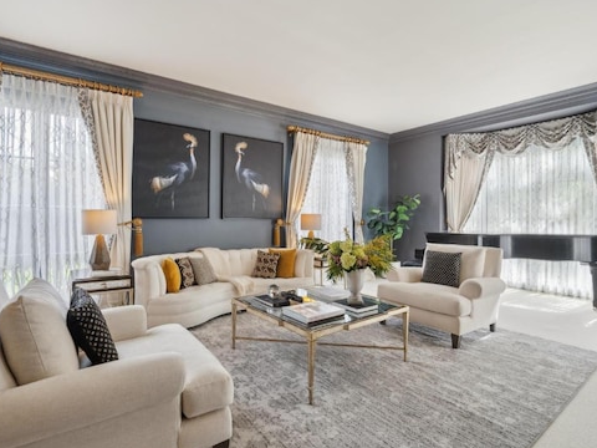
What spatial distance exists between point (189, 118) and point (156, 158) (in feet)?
2.54

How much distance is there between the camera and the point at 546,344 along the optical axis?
3.40 m

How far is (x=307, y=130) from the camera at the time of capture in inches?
228

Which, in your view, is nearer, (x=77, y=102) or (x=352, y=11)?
(x=352, y=11)

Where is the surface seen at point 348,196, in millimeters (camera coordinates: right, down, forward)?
(967, -548, 6627)

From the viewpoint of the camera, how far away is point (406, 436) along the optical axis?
193 centimetres

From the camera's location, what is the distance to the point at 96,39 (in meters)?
3.30

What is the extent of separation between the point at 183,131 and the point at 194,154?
0.34m

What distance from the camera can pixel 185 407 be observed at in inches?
59.1

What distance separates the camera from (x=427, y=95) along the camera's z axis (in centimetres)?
503

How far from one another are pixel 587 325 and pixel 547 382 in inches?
80.3

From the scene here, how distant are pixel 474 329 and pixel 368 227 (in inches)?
147

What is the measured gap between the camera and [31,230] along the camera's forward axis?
3437 millimetres

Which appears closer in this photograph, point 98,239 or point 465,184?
point 98,239

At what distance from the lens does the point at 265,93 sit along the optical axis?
4.86 metres

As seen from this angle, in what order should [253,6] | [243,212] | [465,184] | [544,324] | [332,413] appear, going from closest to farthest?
1. [332,413]
2. [253,6]
3. [544,324]
4. [243,212]
5. [465,184]

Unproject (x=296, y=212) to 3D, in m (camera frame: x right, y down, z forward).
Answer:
(-0.05, -0.20, 5.69)

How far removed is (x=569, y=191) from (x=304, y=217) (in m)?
4.15

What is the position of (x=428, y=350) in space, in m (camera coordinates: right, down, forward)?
(1.20, 1.18, 3.17)

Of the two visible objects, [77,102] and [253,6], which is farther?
[77,102]

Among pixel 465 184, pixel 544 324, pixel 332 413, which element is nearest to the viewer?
pixel 332 413

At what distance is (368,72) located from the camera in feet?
13.8

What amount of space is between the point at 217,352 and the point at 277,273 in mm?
1763
